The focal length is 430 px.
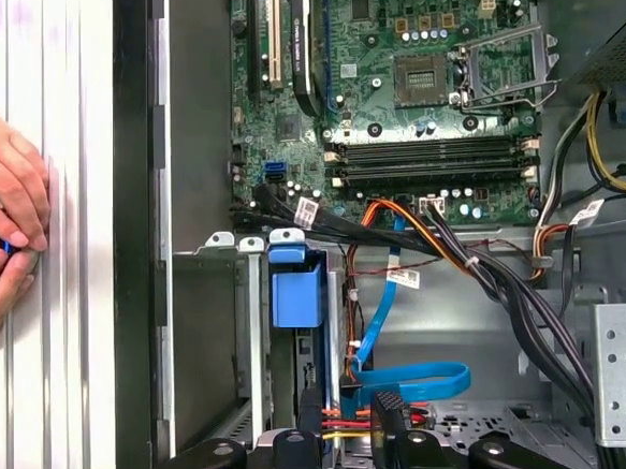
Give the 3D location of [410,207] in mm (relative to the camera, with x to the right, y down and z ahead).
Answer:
(74, -20, 321)

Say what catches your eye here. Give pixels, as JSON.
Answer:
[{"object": "blue data cable", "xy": [409, 382]}]

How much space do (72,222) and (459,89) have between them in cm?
36.6

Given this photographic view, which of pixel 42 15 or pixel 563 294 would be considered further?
pixel 42 15

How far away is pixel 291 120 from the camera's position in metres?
0.359

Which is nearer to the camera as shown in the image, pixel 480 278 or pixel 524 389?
pixel 480 278

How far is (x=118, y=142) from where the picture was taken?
0.208 meters

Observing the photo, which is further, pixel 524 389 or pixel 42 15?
pixel 42 15

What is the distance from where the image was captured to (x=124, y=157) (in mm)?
207

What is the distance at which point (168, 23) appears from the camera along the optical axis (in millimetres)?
218

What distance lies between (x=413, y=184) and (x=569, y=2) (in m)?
0.158

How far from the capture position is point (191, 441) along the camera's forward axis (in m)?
0.250

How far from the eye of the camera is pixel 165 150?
0.210 m

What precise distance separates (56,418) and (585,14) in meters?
0.530

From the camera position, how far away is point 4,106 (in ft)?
1.409

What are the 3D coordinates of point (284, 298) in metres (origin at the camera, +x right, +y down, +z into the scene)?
(-0.014, 0.031, 0.207)

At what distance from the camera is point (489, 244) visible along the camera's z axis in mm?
330

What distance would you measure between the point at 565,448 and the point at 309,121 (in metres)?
0.298
